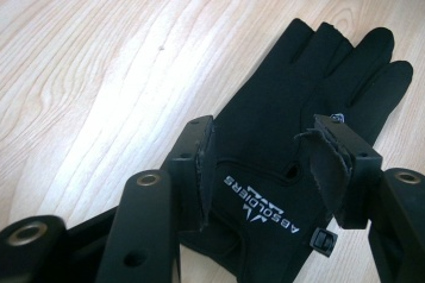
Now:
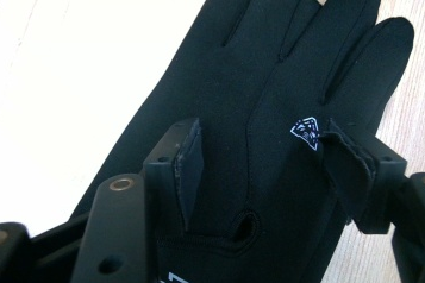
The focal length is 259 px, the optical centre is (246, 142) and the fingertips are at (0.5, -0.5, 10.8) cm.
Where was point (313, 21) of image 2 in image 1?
[348, 57]
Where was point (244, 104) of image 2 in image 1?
[300, 99]
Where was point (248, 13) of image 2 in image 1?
[308, 46]
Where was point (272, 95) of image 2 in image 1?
[318, 97]
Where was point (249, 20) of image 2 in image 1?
[308, 51]
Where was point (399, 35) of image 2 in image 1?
[403, 72]
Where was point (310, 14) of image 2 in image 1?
[346, 52]
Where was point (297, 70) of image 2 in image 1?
[333, 85]
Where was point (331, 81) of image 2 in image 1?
[356, 93]
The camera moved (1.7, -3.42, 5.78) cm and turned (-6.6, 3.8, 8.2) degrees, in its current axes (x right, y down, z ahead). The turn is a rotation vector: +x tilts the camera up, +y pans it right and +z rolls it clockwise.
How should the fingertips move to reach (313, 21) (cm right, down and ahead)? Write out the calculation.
Same point in image 1: (348, 57)
Lens distortion: small, but the parallax is too slight for a reliable depth
Depth ≈ 11.8 cm
Right of the camera = (x - centre x) * depth / focal length = (313 - 246) * 11.8 / 259 = 3.1 cm
Down from the camera = (y - centre y) * depth / focal length = (21 - 142) * 11.8 / 259 = -5.5 cm
Offset = (right, down, depth) - fingertips = (3.1, -5.5, 11.8) - (0.5, -0.5, 10.8) = (2.6, -5.0, 1.0) cm
Between the fingers? no
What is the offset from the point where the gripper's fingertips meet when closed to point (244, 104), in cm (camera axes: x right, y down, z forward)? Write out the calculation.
Same point in image 1: (300, 99)
Lens distortion: small
Without the rotation = (300, 99) rotated by (6.6, -3.8, -8.2) degrees = (275, 62)
Parallax in y = 62 - 104 = -42 px
Pixels from centre = 62 - 142 = -80 px
Depth = (focal length * move down - pixels from centre * move ahead) / parallax = (259 * (-3.42) - (-80) * 5.78) / (-42) = (-885.78 - (-462.4)) / (-42) = -423.38 / (-42) = 10.1 cm
Right of the camera = (x - centre x) * depth / focal length = (244 - 246) * 10.1 / 259 = -0.1 cm
Down from the camera = (y - centre y) * depth / focal length = (104 - 142) * 10.1 / 259 = -1.5 cm
Offset = (right, down, depth) - fingertips = (-0.1, -1.5, 10.1) - (0.5, -0.5, 10.8) = (-0.6, -1.0, -0.7) cm
Between the fingers? maybe
